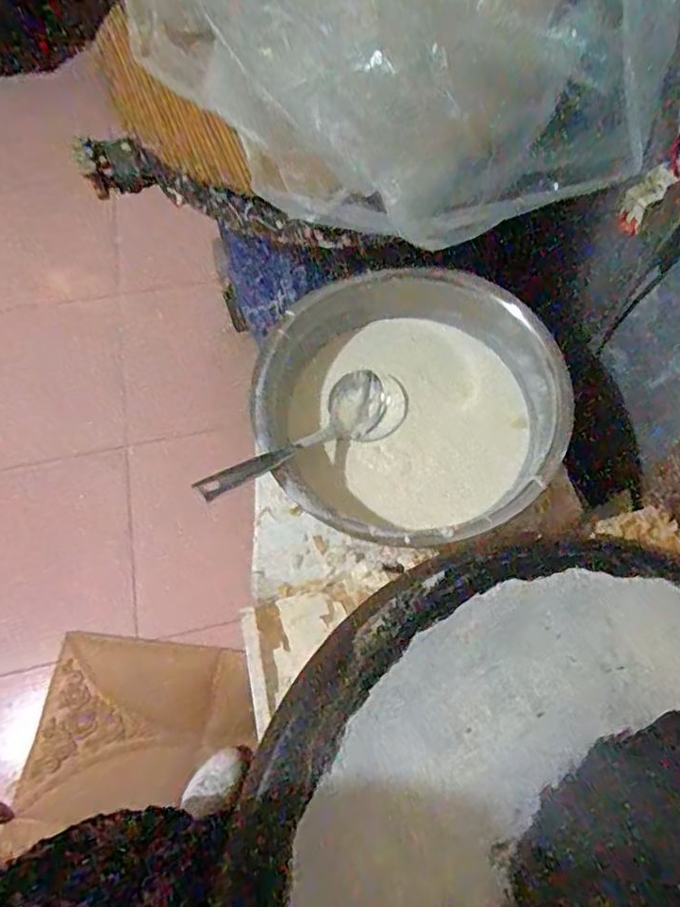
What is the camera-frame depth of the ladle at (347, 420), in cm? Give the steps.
Opposite edges: (208, 501), (380, 378)
Physical size parallel to the image plane ≈ 27.0 cm
Size in the image = √((380 − 208)² + (501 − 378)²) = 211 px
Focal length ≈ 570 px
Distance from the camera = focal length × physical size / size in the image = 570 × 27.0 / 211 = 72.9 cm
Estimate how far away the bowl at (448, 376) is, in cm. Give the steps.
Opposite edges: (248, 408), (575, 408)
Physical size parallel to the image plane ≈ 45.0 cm
Size in the image = 575 − 248 = 327 px
Distance from the camera = focal length × physical size / size in the image = 570 × 45.0 / 327 = 78.4 cm
